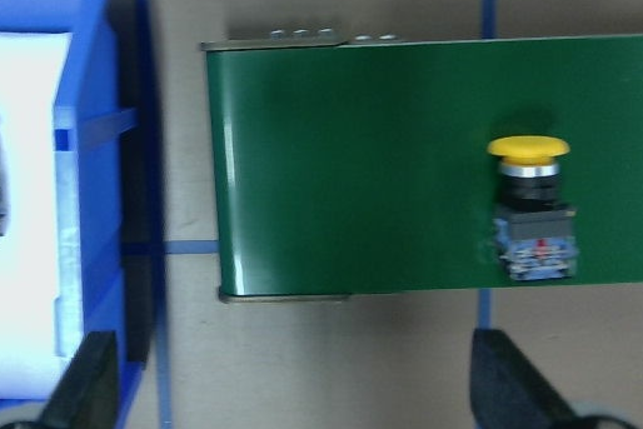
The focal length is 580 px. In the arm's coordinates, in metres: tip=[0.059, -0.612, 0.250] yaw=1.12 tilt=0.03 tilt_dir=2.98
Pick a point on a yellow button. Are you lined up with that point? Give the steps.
Yellow button: pixel (524, 150)
Spot straight below the gripper: (280, 202)
Offset right in the picture ~ 0.139 m
Offset up in the picture ~ 0.030 m
Picture right, in the arm's axes = (cos(yaw), sin(yaw)) = (cos(1.12), sin(1.12)) = (0.436, 0.900)
Picture up, in the arm's axes = (-sin(yaw), cos(yaw)) = (-0.900, 0.436)
Move = offset right * picture right + offset up * picture up = 0.139 * (0.436, 0.900) + 0.030 * (-0.900, 0.436) = (0.034, 0.138) m
New position = tip + move = (0.059, -0.612) + (0.034, 0.138) = (0.093, -0.474) m
Distance to move = sqrt(0.034**2 + 0.138**2) = 0.142 m
Lined up (within 0.02 m)? 0.142 >= 0.02, so no
